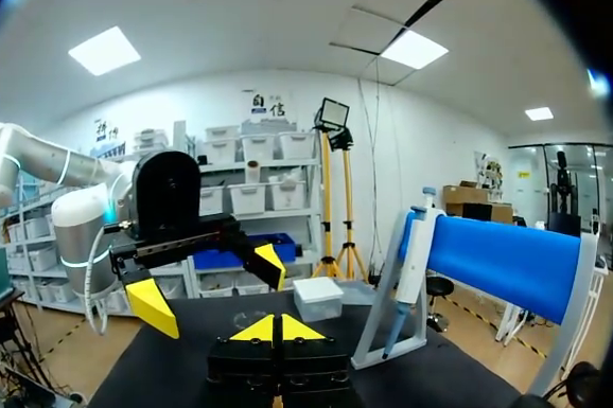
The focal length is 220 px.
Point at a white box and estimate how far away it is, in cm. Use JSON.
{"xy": [247, 195], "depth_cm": 169.0}
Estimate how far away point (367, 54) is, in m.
1.683
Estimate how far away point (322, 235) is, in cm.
183.5
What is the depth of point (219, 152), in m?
1.769
